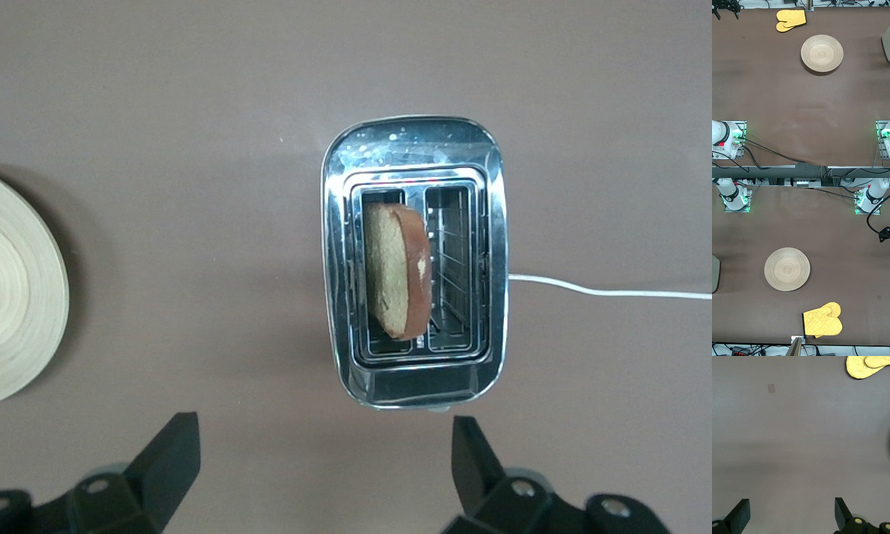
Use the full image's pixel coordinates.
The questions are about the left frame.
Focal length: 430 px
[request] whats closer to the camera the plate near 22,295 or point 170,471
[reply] It looks like point 170,471 is nearer.
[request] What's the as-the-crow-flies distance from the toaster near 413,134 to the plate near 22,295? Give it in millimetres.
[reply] 509 millimetres
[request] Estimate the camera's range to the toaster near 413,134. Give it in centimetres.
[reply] 34.5 centimetres from the camera.
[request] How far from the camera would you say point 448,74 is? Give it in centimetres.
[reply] The camera is 51.3 centimetres from point 448,74.
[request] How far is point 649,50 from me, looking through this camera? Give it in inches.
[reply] The camera is 20.2 inches from point 649,50.
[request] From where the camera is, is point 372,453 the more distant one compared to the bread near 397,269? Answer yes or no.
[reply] Yes.
